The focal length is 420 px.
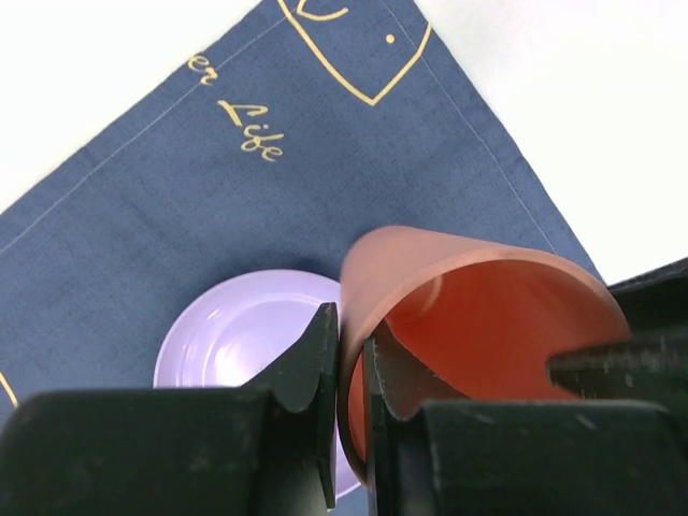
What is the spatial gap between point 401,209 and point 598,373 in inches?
9.20

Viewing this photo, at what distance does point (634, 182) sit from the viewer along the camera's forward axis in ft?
1.132

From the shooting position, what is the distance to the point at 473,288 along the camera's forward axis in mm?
198

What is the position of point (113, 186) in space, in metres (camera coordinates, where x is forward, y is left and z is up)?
(0.318, 0.180, 0.055)

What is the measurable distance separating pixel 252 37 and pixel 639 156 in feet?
1.058

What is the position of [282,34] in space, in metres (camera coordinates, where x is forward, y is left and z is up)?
(0.309, 0.050, 0.166)

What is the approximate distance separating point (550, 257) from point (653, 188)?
1.033 ft

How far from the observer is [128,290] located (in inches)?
13.13

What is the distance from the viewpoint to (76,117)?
31.5cm

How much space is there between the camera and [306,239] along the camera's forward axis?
335 millimetres

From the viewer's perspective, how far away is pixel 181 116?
31.4 centimetres

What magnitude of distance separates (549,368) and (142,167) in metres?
0.307

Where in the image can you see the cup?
(452, 269)

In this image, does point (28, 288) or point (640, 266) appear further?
point (640, 266)

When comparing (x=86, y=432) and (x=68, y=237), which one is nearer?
(x=86, y=432)

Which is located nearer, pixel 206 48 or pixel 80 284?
pixel 206 48

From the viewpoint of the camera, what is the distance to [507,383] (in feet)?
0.532

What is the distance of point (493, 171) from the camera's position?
1.092 feet
